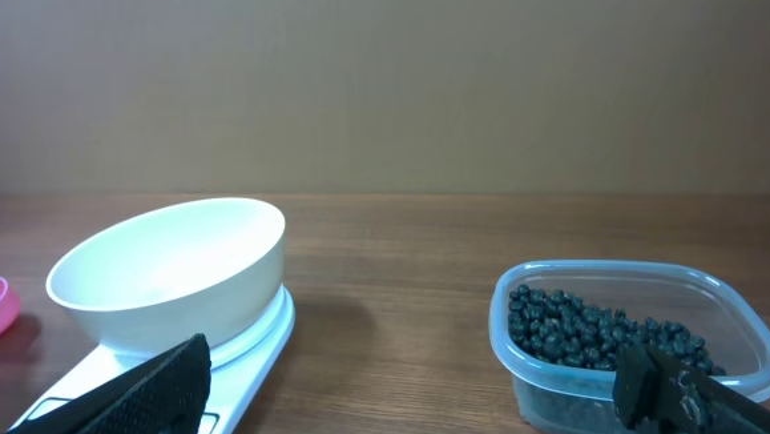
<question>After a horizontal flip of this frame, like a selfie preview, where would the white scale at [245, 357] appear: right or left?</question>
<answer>right</answer>
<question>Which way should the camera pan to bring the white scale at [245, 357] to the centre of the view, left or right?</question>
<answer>left</answer>
